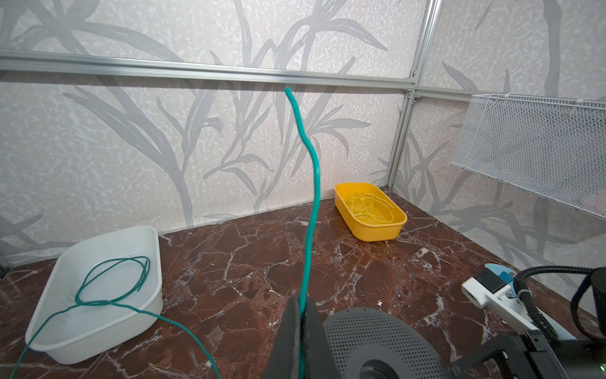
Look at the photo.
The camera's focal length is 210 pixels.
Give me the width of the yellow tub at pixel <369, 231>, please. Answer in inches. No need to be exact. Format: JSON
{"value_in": 10}
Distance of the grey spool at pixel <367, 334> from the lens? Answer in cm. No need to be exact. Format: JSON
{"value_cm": 32}
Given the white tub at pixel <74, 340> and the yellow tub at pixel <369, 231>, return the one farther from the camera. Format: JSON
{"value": "yellow tub"}
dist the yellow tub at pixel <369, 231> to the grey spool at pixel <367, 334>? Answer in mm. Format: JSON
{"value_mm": 284}
